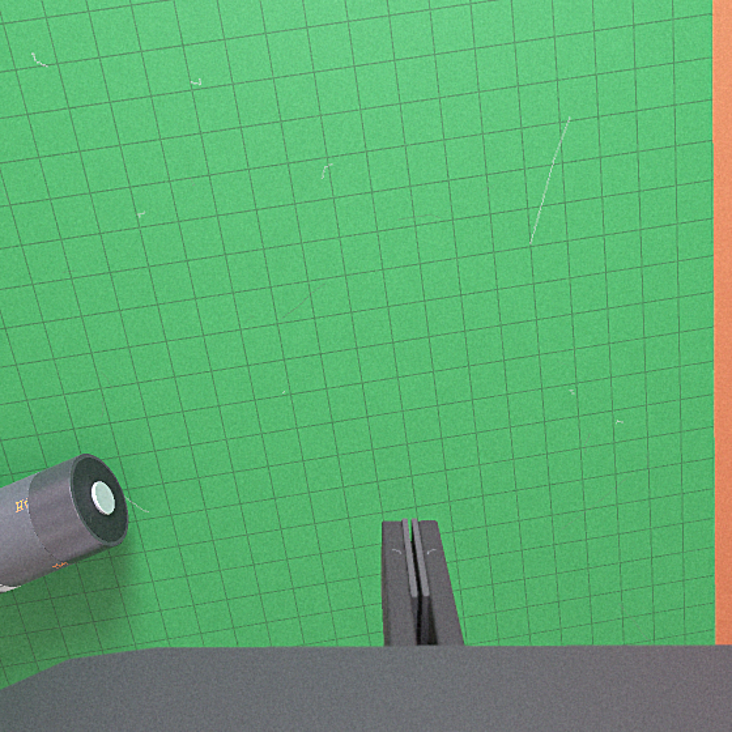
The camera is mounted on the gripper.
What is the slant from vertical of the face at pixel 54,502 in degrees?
57°.
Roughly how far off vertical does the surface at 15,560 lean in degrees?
80°.
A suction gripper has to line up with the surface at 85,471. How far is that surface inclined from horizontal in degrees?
90°.
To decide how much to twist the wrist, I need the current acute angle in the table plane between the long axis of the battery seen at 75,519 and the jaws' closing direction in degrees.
23°.
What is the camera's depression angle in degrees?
75°.
